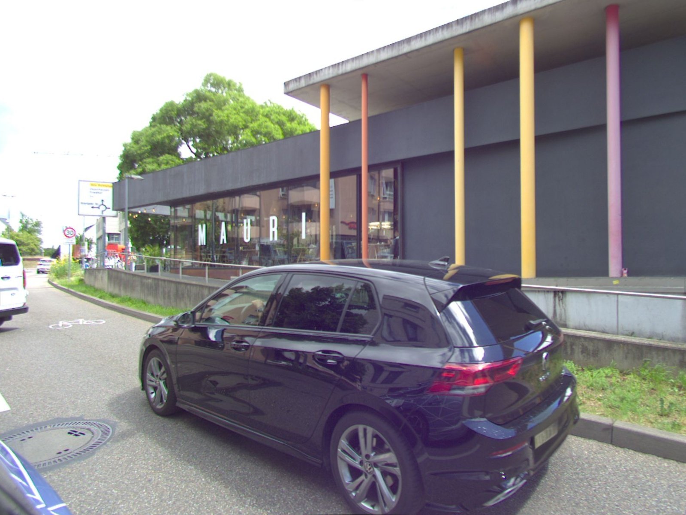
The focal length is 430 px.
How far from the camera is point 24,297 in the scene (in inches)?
367

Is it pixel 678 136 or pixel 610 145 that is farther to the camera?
pixel 610 145

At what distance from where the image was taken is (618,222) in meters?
8.01

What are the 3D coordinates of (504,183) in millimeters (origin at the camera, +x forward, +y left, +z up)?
(10059, -3877, 1702)

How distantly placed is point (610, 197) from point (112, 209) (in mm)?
22716

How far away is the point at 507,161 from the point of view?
1002cm

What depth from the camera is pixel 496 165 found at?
10209 millimetres

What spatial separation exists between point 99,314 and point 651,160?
44.9ft

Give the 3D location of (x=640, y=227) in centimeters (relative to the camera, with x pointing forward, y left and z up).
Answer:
(825, -591, 57)

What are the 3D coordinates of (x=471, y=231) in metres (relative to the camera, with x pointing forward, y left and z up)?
(10.55, -3.22, 0.64)

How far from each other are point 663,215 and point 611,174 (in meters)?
1.25

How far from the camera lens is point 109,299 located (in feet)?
49.6

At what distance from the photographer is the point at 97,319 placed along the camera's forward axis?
36.3ft

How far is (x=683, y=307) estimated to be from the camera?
6.81m

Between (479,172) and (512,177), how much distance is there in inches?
34.4

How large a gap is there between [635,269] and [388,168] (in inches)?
255

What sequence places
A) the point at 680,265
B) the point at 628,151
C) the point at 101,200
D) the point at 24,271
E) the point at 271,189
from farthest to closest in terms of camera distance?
the point at 101,200
the point at 271,189
the point at 24,271
the point at 628,151
the point at 680,265

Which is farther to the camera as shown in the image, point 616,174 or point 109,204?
point 109,204

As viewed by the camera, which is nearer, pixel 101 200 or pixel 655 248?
pixel 655 248

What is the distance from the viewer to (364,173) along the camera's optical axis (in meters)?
12.6

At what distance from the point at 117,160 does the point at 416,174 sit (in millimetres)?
36024

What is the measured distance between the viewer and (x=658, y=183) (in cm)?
809

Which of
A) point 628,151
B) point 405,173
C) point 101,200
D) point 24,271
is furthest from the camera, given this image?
point 101,200
